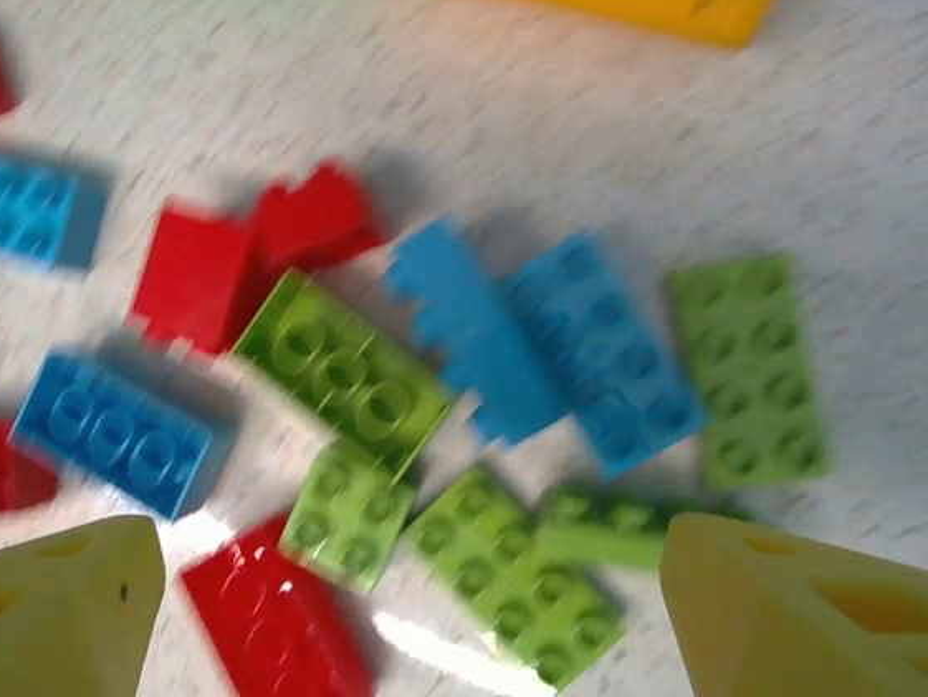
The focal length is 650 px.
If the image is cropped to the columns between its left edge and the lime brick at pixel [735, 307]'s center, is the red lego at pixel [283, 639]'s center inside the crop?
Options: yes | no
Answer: yes
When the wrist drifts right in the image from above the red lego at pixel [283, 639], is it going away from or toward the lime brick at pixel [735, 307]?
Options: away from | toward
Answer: toward
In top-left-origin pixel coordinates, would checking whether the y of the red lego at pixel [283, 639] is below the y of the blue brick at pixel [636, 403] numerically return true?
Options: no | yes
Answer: no
